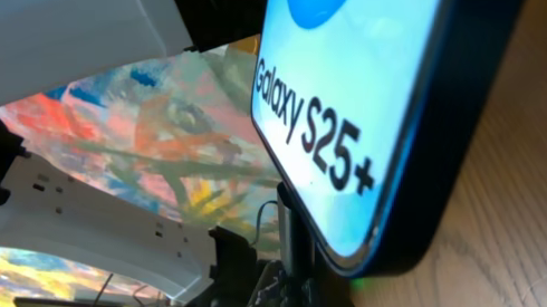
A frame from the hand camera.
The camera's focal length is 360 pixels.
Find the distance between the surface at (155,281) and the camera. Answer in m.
The depth is 0.345 m.
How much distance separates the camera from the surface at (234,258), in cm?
39.3 cm from the camera.
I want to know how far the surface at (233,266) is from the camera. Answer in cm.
Maybe 38.8 cm.
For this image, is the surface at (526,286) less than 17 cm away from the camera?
no
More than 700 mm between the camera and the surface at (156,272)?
no
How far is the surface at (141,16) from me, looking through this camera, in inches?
Around 7.4 in.
